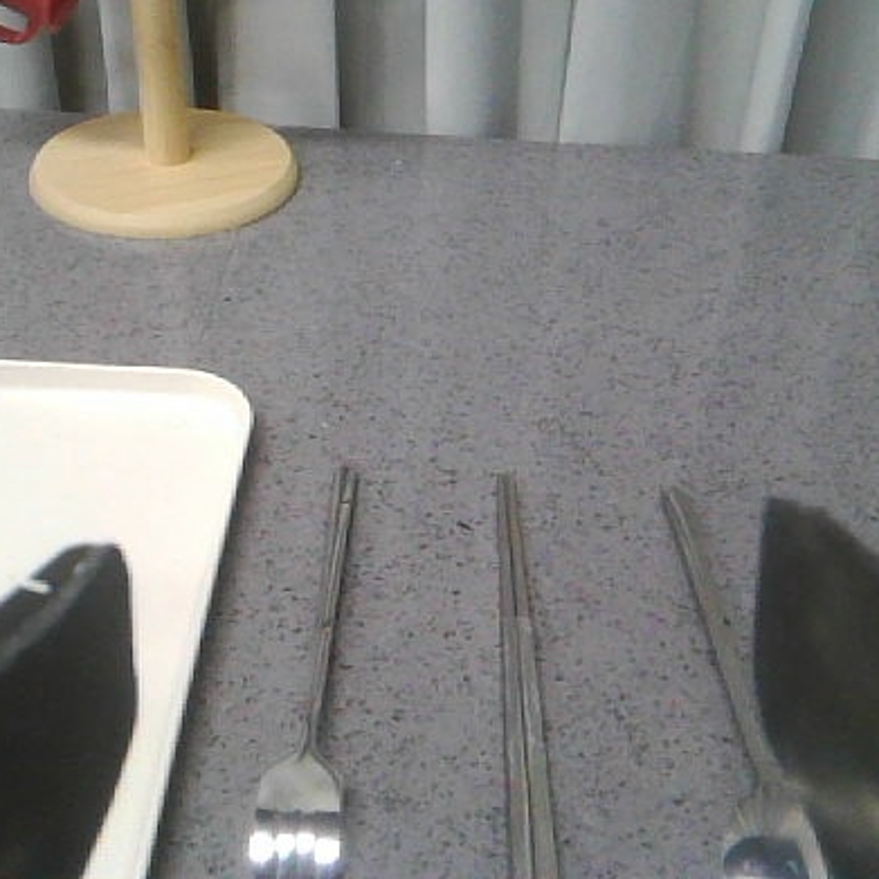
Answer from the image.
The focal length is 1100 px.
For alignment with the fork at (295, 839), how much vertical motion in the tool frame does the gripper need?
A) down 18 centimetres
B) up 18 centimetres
A
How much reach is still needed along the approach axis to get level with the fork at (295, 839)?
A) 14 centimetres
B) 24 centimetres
A
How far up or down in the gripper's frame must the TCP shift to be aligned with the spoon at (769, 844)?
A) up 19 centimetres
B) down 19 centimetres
B
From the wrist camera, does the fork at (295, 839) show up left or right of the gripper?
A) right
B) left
B
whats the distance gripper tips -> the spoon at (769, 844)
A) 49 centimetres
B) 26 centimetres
B
